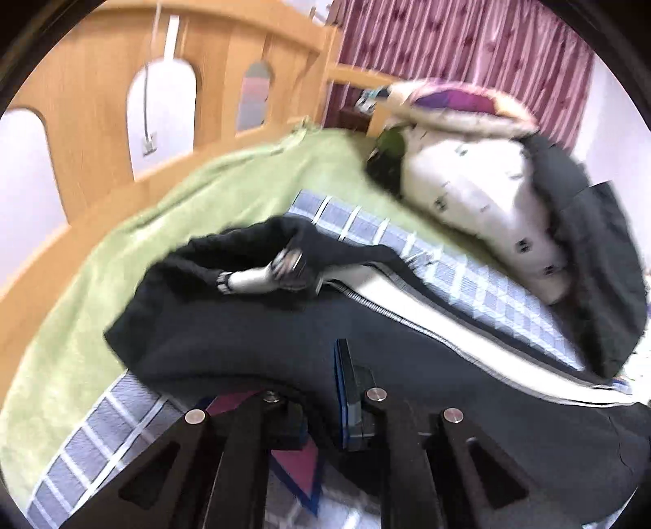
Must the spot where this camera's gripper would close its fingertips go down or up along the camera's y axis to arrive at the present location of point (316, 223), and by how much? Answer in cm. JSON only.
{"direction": "up", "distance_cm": 11.5}

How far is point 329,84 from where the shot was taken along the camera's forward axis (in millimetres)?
625

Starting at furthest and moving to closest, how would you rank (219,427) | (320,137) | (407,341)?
(320,137) → (407,341) → (219,427)

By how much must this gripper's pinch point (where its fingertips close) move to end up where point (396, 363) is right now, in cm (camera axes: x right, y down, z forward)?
(5.0, 1.9, 2.4)

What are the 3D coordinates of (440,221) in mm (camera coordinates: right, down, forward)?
(223, -115, 425)

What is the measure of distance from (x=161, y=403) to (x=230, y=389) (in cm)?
9.0

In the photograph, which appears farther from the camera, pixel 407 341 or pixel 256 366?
pixel 407 341

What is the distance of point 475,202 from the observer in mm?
337

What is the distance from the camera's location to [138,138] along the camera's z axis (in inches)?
8.67

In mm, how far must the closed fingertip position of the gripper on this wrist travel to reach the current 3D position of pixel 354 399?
59

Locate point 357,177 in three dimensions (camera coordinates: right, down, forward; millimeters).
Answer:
(78, -230, 511)

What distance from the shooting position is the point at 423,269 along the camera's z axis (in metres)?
0.32

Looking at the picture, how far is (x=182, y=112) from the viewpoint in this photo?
274 millimetres

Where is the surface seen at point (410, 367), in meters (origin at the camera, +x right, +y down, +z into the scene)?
(0.060, 0.057, 0.155)

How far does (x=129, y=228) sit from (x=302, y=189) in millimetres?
252

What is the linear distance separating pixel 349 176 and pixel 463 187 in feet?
0.81

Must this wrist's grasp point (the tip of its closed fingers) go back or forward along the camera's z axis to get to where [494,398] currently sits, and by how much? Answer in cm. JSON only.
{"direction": "forward", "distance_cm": 2.3}

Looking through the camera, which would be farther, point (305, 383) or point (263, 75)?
point (263, 75)

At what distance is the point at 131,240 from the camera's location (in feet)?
0.79

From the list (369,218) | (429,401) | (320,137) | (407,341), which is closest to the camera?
(429,401)

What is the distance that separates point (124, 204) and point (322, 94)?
68.9 cm

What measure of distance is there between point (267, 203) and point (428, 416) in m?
0.33

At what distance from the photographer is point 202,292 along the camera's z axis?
152 mm

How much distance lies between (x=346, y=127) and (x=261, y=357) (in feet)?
5.19

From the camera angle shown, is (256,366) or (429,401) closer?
(256,366)

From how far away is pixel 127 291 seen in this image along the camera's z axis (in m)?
0.20

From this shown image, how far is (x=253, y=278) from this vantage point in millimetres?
142
